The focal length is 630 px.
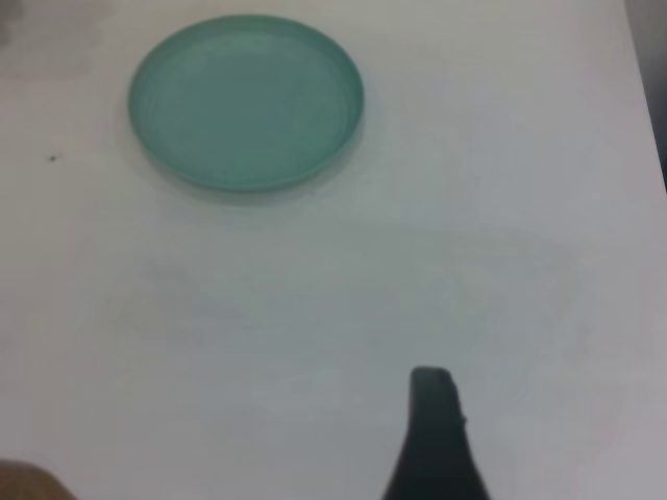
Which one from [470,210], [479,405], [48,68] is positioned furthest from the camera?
[48,68]

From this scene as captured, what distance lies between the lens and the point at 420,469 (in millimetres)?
90

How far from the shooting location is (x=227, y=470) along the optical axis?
408mm

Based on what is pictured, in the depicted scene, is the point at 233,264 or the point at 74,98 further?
the point at 74,98

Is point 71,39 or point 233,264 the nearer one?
point 233,264

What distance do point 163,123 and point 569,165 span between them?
349 millimetres

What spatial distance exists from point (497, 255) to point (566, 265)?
52mm

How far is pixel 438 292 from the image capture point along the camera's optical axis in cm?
47.7

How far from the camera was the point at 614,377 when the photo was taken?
0.446 meters

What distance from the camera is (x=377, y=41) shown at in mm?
616

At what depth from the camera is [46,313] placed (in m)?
0.462

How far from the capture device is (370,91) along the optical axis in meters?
0.582

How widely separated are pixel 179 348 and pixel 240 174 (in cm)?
15.6

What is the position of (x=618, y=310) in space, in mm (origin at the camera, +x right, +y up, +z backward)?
(215, -41, -472)

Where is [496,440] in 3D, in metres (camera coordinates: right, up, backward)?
(0.112, -0.122, -0.422)

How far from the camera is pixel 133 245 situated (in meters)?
0.493

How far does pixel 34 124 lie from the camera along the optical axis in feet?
1.809

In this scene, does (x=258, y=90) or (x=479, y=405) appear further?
(x=258, y=90)

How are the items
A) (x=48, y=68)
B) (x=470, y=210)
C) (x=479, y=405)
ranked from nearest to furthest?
(x=479, y=405), (x=470, y=210), (x=48, y=68)

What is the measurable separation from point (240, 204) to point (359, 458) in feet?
0.724

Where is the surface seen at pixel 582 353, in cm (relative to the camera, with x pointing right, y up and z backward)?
(18.1, -7.0, -45.5)

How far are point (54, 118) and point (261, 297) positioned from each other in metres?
0.255

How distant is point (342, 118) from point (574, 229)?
215mm
